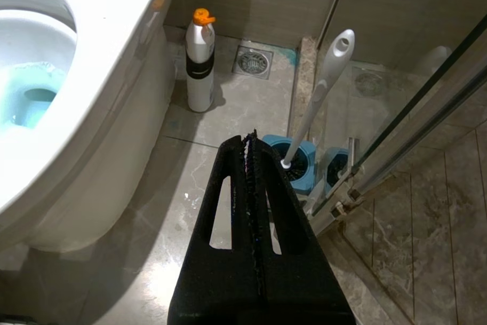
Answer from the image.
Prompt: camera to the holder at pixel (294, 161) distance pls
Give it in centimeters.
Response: 60.6 centimeters

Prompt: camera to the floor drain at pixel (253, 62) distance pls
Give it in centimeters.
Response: 92.7 centimeters

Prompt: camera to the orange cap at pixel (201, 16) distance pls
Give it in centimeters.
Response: 62.5 centimeters

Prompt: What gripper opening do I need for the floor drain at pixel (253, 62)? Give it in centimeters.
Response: 9.7 centimeters

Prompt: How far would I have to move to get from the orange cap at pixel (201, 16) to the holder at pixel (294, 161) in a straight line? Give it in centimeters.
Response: 31.0 centimeters

